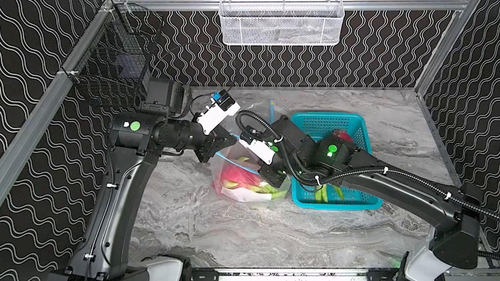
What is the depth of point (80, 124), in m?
0.802
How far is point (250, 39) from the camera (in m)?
0.915
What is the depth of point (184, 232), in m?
0.854
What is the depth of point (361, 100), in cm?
119.7
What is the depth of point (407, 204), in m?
0.447
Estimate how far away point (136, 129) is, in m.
0.438
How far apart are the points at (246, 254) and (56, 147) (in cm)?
58.0
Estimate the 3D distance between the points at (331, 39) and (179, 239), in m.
0.785
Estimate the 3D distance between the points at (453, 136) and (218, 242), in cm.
90.6
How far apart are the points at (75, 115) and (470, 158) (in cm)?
123.4
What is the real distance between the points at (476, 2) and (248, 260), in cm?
108.9
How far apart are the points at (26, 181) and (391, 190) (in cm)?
76.1
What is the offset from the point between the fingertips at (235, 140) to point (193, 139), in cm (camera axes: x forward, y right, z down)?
-10.6, -6.9, -1.2
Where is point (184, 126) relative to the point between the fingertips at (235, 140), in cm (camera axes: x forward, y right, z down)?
-11.6, -8.5, -3.7
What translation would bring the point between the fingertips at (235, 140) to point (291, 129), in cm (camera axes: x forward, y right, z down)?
-14.0, 12.3, -3.2
